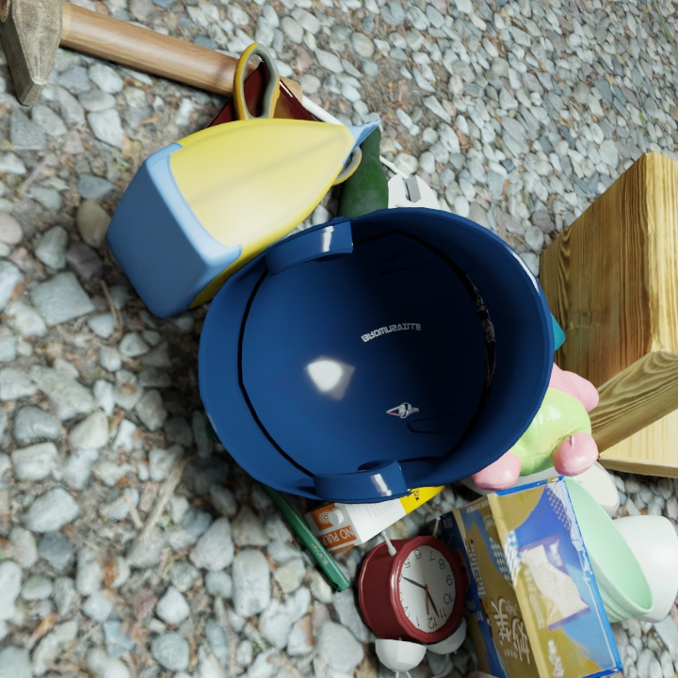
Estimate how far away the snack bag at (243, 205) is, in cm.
72.8
